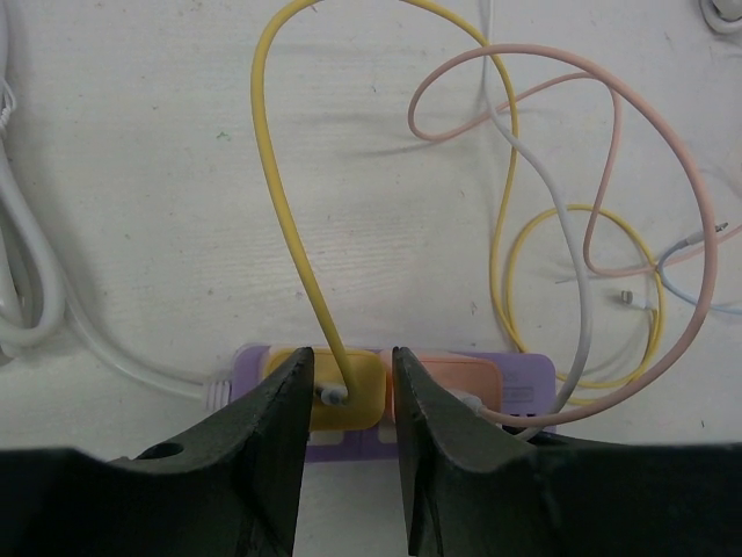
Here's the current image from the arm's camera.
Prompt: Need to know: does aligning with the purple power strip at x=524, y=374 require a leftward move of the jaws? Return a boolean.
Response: false

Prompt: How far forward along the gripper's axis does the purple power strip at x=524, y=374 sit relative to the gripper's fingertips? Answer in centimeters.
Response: ~3.5 cm

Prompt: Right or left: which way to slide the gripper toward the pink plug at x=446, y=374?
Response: right

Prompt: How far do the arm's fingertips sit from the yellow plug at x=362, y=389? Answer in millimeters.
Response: ~15 mm

